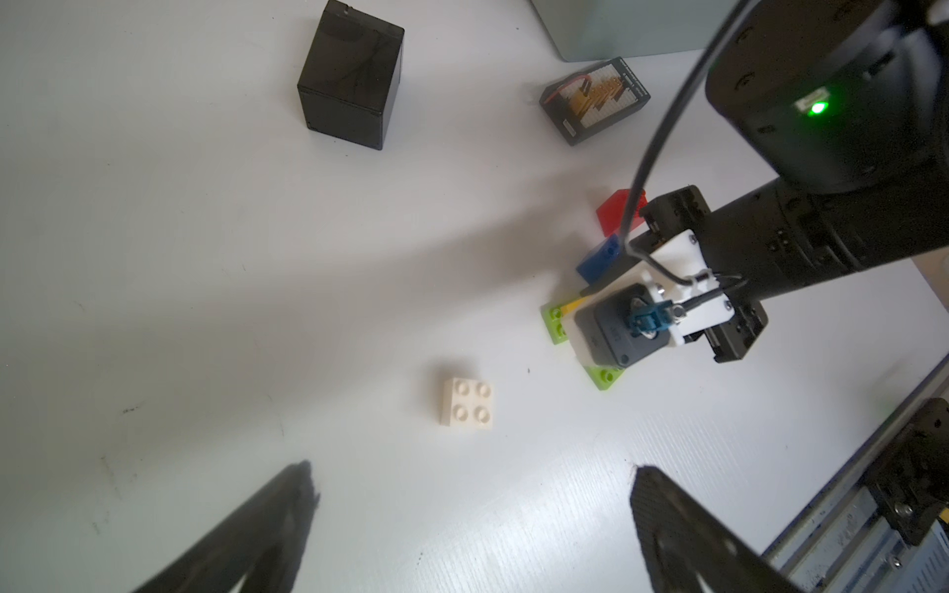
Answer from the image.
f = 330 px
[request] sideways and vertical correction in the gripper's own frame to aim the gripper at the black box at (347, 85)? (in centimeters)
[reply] The sideways and vertical offset from the gripper's axis to the black box at (347, 85) is 10.3 cm to the left and 10.8 cm up.
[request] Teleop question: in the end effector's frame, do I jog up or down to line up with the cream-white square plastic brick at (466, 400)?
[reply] In the tool frame, pointing straight at the cream-white square plastic brick at (466, 400) requires the gripper to move down.
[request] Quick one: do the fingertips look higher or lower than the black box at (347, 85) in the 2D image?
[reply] In the 2D image, the fingertips appear lower than the black box at (347, 85).
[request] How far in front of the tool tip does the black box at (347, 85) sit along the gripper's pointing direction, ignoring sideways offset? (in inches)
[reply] About 10.0 in along the axis.
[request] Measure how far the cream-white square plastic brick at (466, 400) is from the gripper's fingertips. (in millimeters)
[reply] About 139 mm from the cream-white square plastic brick at (466, 400).
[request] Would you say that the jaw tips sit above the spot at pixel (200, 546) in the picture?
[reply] Yes.
